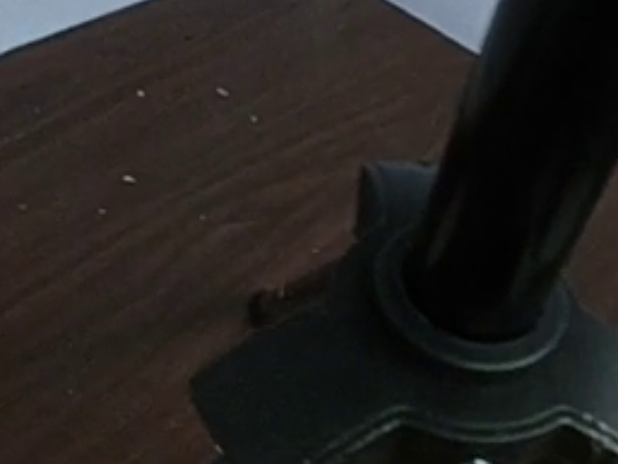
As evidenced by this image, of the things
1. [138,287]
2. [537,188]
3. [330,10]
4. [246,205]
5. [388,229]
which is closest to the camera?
[537,188]

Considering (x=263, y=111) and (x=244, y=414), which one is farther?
(x=263, y=111)

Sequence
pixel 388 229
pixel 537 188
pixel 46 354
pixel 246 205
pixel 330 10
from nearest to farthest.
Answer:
1. pixel 537 188
2. pixel 388 229
3. pixel 46 354
4. pixel 246 205
5. pixel 330 10

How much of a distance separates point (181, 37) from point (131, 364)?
0.30 m

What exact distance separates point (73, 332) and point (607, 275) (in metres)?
0.33

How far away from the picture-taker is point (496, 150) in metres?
0.08

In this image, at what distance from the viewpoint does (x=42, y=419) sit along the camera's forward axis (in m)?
0.37

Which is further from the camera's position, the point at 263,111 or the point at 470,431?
the point at 263,111

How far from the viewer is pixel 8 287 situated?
42.3cm

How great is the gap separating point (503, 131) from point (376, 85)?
0.54 metres

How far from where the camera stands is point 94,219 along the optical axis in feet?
1.54

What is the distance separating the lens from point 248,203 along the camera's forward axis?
49.8cm

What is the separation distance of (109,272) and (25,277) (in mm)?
47

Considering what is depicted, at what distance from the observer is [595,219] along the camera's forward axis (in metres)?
0.54

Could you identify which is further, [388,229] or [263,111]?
[263,111]

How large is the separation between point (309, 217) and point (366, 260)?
0.39 metres

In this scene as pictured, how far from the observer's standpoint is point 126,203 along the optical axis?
1.579 ft

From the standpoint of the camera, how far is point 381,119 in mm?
581

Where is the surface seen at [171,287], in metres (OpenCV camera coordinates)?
(-0.076, 0.031, 0.444)

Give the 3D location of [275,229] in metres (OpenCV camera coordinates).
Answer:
(-0.020, -0.001, 0.485)

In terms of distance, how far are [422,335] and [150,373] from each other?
324 mm

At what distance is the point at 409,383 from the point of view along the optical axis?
9.8cm

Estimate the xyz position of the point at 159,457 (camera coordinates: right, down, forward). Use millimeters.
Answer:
(-73, 106, 371)
